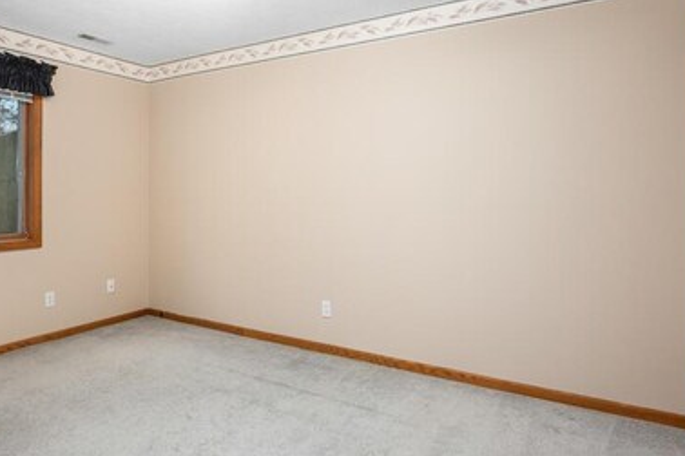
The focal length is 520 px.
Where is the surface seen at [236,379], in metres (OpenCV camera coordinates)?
(-0.70, 0.97, 3.40)

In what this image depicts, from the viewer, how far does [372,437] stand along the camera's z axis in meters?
2.70

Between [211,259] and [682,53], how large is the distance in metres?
3.59

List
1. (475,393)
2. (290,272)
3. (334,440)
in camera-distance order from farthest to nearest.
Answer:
(290,272), (475,393), (334,440)

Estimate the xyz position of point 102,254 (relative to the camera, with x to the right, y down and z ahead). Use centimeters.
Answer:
(-213, 22, 443)

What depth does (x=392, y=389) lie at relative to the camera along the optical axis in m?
3.32

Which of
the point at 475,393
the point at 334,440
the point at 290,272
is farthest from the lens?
the point at 290,272

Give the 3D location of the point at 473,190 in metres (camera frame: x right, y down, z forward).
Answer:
(0.82, -0.25, 3.35)

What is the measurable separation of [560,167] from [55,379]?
3373mm

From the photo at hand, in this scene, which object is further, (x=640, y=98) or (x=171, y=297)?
(x=171, y=297)

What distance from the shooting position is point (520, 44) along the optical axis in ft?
10.3

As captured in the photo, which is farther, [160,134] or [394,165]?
[160,134]

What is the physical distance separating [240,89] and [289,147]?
724 millimetres

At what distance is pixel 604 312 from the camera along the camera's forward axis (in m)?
3.07

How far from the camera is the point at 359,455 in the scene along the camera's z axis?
2.52 m

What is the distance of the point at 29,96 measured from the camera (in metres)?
3.71

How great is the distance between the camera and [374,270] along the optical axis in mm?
3749

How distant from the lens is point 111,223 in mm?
4490

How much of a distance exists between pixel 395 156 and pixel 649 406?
199 centimetres

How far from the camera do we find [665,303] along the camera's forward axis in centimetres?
292

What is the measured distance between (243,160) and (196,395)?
1.93 m

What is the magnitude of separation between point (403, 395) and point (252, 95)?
2.55 meters

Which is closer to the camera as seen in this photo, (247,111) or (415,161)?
(415,161)
